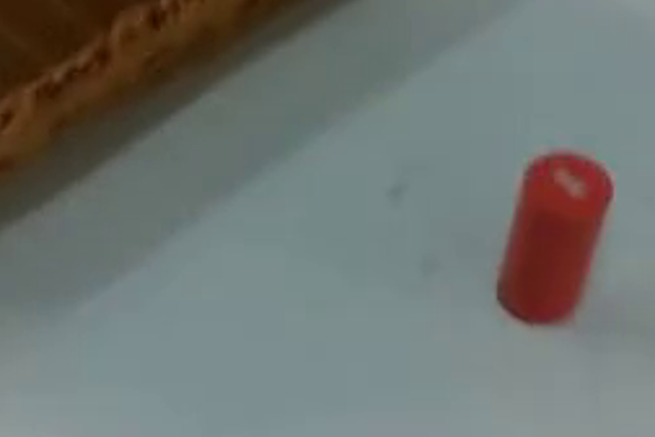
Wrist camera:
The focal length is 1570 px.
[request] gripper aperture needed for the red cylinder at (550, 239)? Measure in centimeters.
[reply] 2.6 centimetres
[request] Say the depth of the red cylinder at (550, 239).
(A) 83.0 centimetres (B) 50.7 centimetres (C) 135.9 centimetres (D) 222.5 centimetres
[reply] B
